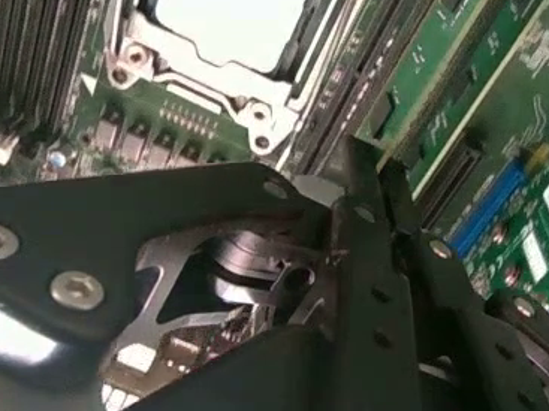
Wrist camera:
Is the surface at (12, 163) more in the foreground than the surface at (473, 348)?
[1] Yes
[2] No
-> [2] No
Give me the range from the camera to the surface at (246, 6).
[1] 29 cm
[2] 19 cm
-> [2] 19 cm
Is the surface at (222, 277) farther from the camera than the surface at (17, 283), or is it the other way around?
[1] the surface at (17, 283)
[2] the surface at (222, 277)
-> [2] the surface at (222, 277)
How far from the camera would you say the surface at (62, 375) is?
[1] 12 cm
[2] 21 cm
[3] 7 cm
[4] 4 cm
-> [3] 7 cm
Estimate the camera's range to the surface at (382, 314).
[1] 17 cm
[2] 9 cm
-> [2] 9 cm
